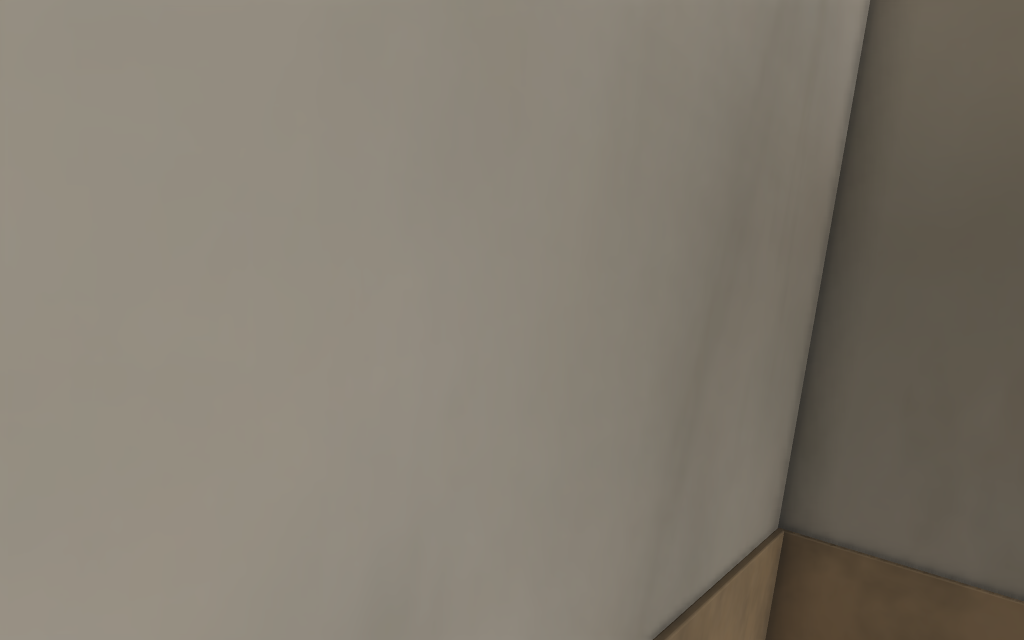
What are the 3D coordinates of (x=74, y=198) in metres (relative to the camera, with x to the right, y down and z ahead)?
(-0.081, -0.022, 0.138)

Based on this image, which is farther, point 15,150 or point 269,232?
point 269,232

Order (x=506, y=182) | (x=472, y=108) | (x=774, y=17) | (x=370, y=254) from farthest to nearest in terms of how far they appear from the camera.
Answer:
(x=774, y=17) > (x=506, y=182) > (x=472, y=108) > (x=370, y=254)

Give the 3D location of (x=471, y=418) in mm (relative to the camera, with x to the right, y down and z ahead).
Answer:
(-14, 34, 258)

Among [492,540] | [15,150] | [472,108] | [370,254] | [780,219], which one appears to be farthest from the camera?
[780,219]

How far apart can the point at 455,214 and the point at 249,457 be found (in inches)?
3.78

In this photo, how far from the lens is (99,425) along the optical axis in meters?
0.148

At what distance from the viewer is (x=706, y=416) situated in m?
0.485

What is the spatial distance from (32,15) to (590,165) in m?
0.207

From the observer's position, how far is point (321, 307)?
0.192 m

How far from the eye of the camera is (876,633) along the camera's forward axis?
68.5 cm

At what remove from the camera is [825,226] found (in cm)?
70.2

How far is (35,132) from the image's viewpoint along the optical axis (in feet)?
0.428

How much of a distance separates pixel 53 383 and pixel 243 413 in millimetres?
45

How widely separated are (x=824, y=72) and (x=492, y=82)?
1.525ft

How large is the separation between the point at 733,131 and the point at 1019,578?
0.489 metres

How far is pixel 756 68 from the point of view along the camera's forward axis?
1.497 ft

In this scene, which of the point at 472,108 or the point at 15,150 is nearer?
the point at 15,150

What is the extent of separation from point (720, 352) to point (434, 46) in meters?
0.333

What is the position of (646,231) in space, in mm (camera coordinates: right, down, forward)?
(65, -42, 357)

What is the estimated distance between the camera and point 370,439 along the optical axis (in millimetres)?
216

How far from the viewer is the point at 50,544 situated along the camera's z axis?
144 millimetres

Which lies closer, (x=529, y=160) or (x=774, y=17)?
(x=529, y=160)
